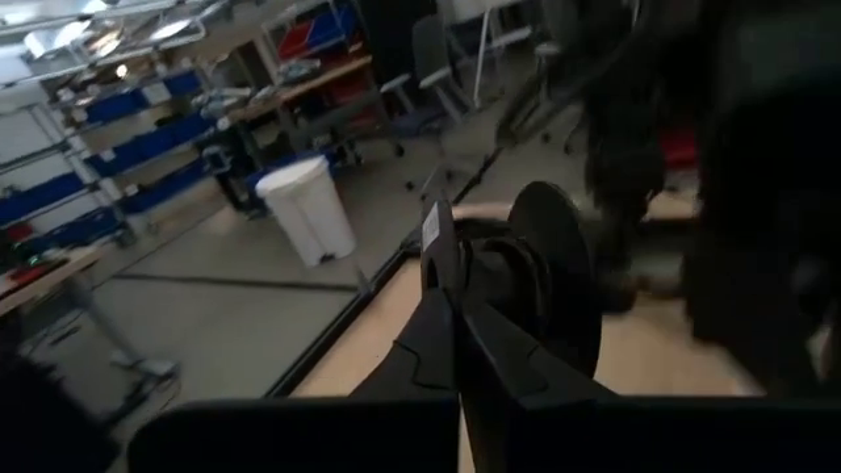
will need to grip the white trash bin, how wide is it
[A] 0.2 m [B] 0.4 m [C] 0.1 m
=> [B]
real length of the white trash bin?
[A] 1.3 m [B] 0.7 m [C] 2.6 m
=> [B]
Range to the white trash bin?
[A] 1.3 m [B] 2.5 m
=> [B]
